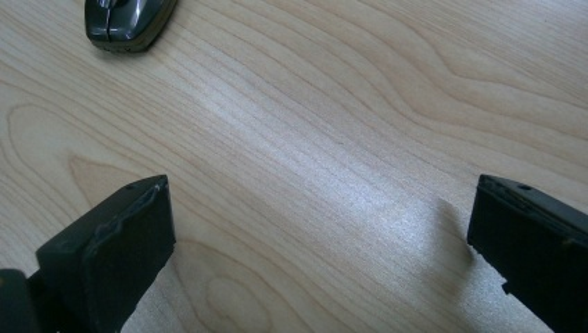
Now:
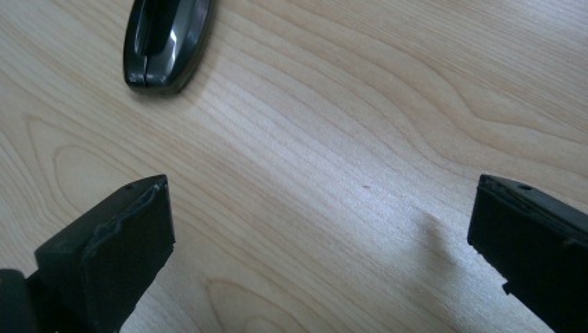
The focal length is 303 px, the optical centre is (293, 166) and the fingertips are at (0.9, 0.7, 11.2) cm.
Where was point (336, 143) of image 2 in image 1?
[312, 101]
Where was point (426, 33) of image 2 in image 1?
out of view
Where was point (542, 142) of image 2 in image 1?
[520, 99]
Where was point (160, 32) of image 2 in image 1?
out of view
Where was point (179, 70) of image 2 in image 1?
[145, 24]
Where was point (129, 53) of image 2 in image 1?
[91, 5]
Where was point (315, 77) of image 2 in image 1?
[289, 35]
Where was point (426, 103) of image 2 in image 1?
[403, 61]
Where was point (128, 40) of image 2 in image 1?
out of view
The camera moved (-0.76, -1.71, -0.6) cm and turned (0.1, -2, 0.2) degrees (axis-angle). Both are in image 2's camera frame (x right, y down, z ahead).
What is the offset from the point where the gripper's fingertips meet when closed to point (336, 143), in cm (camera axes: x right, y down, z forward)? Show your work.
Same point in image 1: (312, 101)
Lens distortion: small
Without the rotation = (312, 101) rotated by (-0.1, 2, -0.2) degrees = (322, 101)
Shift in y = 101 − 143 = -42 px
Pixels from centre = 101 − 166 = -65 px
Depth = (focal length × move down − pixels from centre × move ahead) / shift = (303 × (-1.71) − (-65) × (-0.6)) / (-42) = (-518.13 − 39) / (-42) = -557.13 / (-42) = 13.3 cm
Right of the camera = (x − centre x) × depth / focal length = (336 − 293) × 13.3 / 303 = 1.9 cm
Down from the camera = (y − centre y) × depth / focal length = (143 − 166) × 13.3 / 303 = -1.0 cm
From the fingertips = (right, down, depth) − fingertips = (1.9, -1.0, 13.3) − (0.9, 0.7, 11.2) = (1.0, -1.7, 2.1) cm
Would the fingertips close on that exact spot? no
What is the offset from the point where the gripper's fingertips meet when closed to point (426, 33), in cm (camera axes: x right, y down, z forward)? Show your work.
Same point in image 1: out of view, so can't triangulate
Estimated depth ≈ 14.6 cm
Right of the camera = (x − centre x) × depth / focal length = (426 − 293) × 14.6 / 303 = 6.4 cm
Down from the camera = (y − centre y) × depth / focal length = (33 − 166) × 14.6 / 303 = -6.4 cm
From the fingertips = (right, down, depth) − fingertips = (6.4, -6.4, 14.6) − (0.9, 0.7, 11.2) = (5.5, -7.1, 3.4) cm
Would the fingertips close on that exact spot? no
